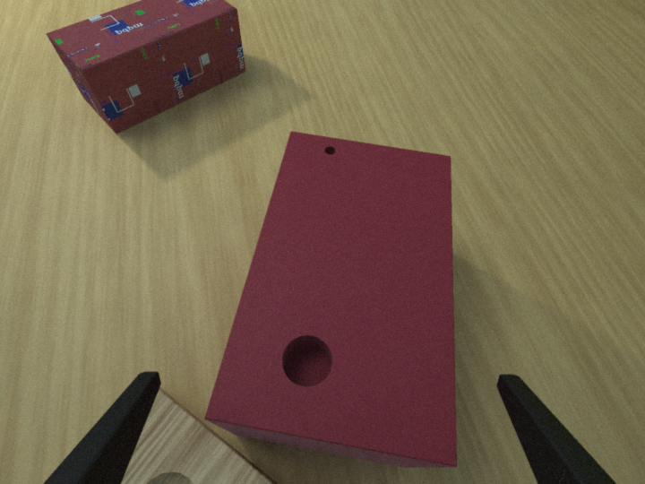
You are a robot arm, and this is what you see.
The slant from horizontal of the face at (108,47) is 0 degrees.
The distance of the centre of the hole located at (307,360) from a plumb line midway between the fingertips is 15 mm.
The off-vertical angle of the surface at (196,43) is 0 degrees.
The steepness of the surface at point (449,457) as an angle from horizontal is 0 degrees.
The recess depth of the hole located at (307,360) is 15 mm.
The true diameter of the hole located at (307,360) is 19 mm.
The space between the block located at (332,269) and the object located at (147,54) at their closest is 152 mm.
